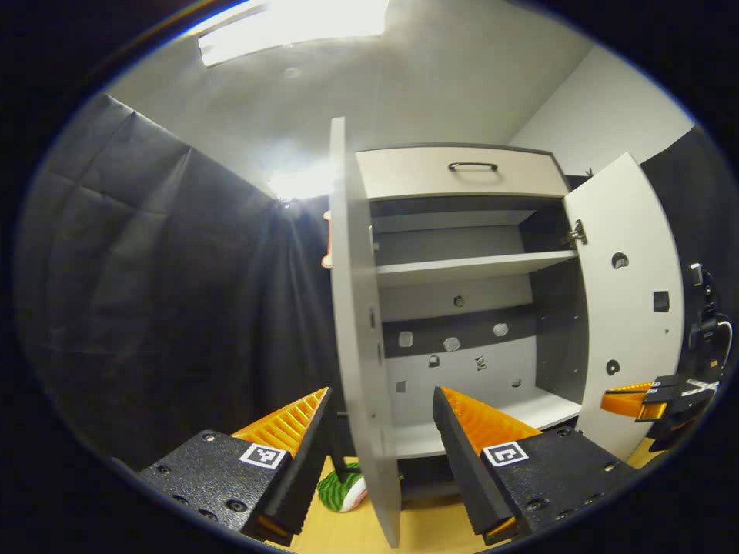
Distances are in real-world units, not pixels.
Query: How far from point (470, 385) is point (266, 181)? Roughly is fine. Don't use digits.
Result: fifty-two inches
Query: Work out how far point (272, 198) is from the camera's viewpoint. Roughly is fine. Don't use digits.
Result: forty-four inches
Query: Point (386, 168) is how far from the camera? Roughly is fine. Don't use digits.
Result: nineteen inches
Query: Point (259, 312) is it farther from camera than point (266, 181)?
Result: no
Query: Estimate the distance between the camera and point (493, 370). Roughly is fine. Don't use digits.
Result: twenty-six inches
